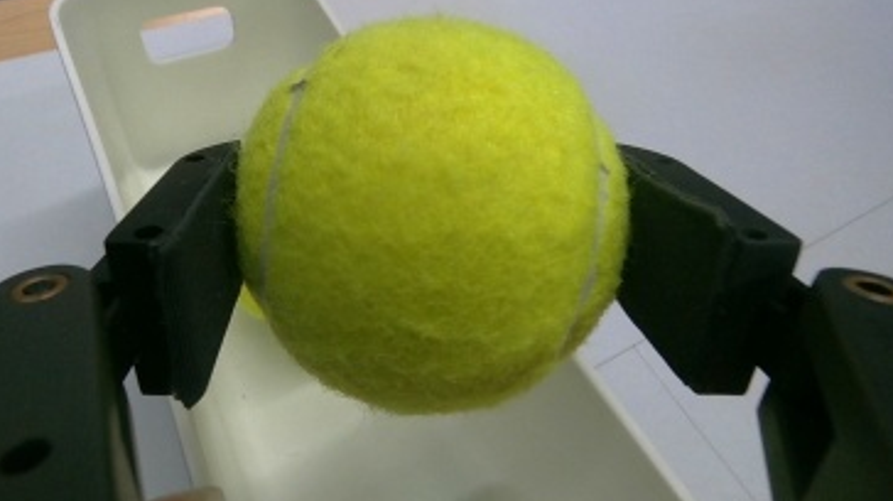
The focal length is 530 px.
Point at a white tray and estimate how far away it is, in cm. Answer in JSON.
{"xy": [310, 458], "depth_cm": 20.7}
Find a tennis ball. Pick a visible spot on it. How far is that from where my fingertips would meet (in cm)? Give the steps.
Where the fingertips would meet: pixel (411, 203), depth ≈ 10.8 cm
Tennis ball: pixel (433, 175), depth ≈ 5.9 cm
Forward = object depth − fingertip depth = 5.9 − 10.8 = -4.9 cm
Right of the fingertips ≈ 0.0 cm
Down from the fingertips ≈ -0.1 cm
Total distance = √(forward² + right² + down²) = √((-4.9)² + 0.0² + (-0.1)²) = 4.9 cm
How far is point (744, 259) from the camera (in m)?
0.072
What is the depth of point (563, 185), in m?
0.062
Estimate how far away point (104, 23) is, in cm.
22.1
